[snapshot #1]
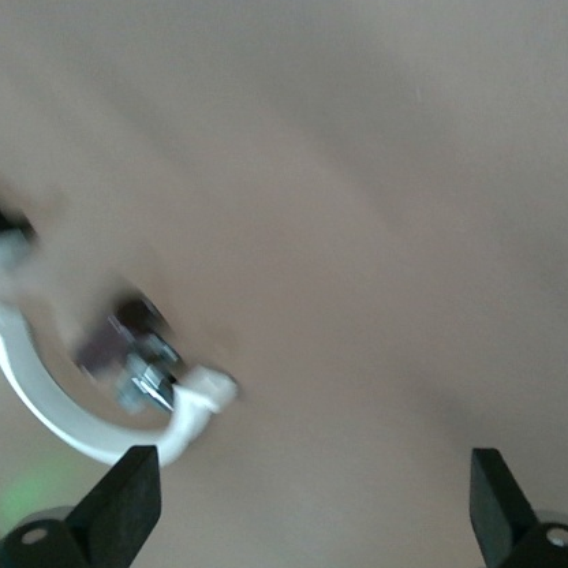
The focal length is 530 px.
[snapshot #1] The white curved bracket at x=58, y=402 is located 31.3 cm from the end effector's fingertips.
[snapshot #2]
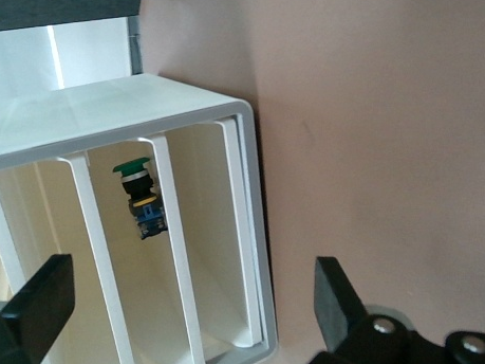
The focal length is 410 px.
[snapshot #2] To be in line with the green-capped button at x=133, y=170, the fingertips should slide 7.7 cm left.
